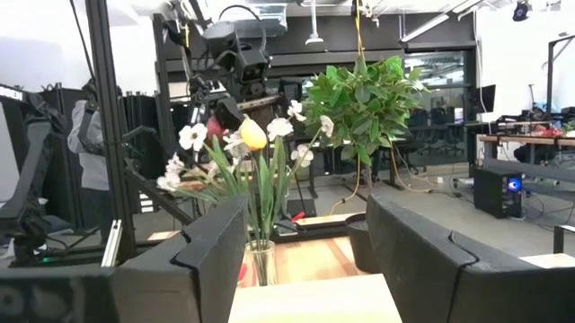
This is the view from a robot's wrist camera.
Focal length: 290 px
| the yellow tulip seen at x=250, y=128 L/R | left |
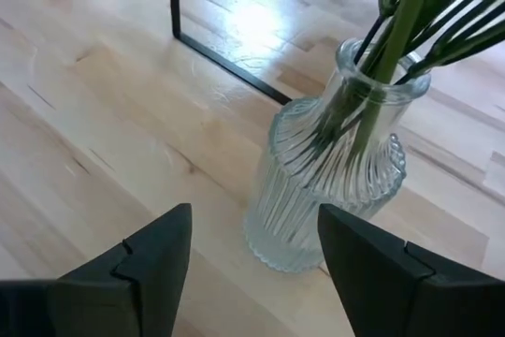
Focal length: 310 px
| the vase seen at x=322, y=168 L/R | right |
